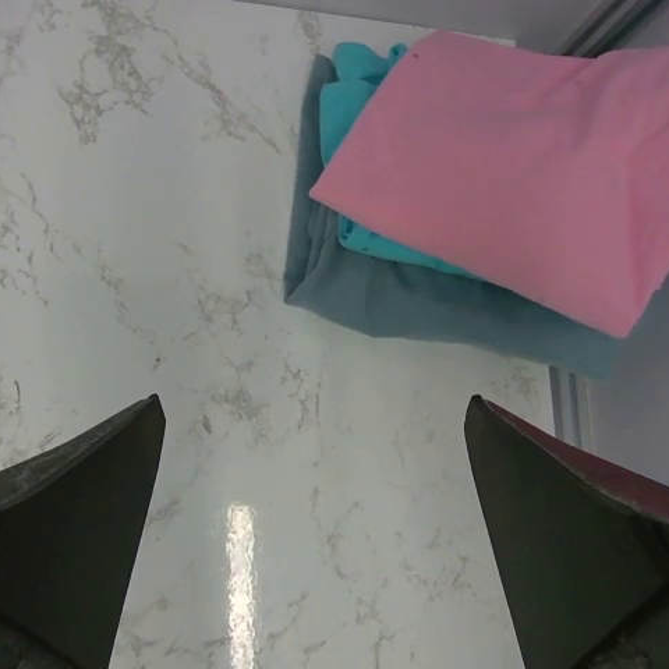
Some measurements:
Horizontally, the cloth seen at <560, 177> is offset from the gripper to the right.
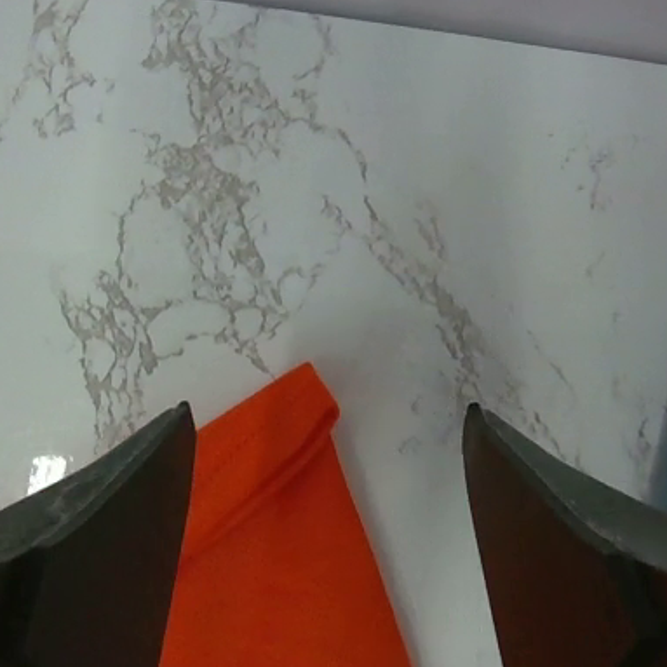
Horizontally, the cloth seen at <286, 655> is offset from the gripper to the left.
